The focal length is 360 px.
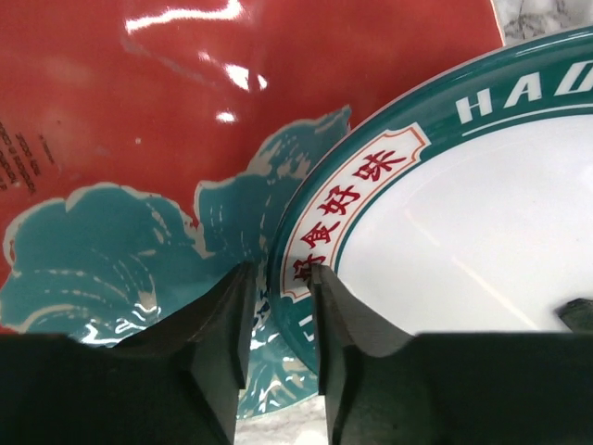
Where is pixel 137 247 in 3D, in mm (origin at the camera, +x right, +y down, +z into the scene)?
(-59, 8, 132)

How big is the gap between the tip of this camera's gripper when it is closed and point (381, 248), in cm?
4.1

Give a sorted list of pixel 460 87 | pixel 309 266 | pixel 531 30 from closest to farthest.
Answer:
pixel 460 87
pixel 309 266
pixel 531 30

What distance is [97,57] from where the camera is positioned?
0.10 metres

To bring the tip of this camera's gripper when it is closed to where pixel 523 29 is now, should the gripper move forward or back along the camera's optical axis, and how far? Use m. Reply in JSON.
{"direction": "forward", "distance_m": 0.026}

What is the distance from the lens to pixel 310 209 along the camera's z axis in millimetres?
122

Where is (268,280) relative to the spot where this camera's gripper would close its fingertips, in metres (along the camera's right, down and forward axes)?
(-0.006, 0.002, -0.006)

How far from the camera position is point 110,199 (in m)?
0.12

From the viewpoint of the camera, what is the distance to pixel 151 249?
13.5 cm

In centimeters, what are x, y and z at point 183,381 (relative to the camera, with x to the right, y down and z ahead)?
(-1.8, 2.4, 5.6)

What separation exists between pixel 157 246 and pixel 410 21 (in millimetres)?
123

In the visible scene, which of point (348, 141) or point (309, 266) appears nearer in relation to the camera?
point (348, 141)

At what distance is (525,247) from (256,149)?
111 millimetres

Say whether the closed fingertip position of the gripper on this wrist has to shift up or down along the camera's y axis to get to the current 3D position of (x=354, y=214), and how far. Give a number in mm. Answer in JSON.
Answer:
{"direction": "up", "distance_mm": 23}

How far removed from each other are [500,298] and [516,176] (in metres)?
0.06

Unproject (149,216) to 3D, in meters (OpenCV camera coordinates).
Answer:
(-0.053, -0.004, 0.129)

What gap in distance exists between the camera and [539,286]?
15.1 cm

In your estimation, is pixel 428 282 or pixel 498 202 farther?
pixel 428 282

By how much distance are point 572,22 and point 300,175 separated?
6.66 inches

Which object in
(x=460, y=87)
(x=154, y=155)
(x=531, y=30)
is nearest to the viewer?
(x=460, y=87)

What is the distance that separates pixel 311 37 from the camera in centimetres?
12.2

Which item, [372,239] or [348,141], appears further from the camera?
[372,239]

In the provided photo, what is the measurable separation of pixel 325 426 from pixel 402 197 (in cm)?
7.9

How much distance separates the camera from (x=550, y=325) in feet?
0.54

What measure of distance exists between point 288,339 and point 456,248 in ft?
0.27

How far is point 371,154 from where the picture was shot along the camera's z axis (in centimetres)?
11.1

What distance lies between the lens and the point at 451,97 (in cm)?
9.8
